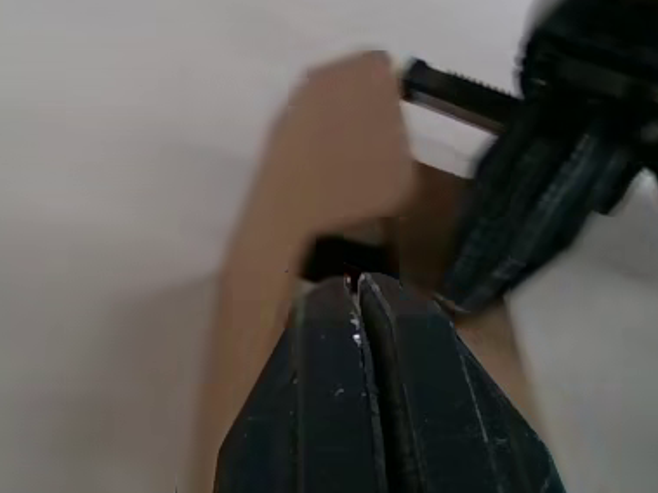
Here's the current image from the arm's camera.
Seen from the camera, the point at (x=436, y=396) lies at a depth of 2.6 inches.
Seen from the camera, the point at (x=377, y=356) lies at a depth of 2.9 inches.
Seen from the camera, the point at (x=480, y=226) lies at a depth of 6.3 inches.
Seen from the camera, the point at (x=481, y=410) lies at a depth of 2.6 inches.
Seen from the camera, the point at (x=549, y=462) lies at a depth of 2.5 inches.
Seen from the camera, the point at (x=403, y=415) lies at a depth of 2.5 inches.
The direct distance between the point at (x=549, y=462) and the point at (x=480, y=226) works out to 3.9 inches.
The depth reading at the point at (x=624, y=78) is 6.9 inches.
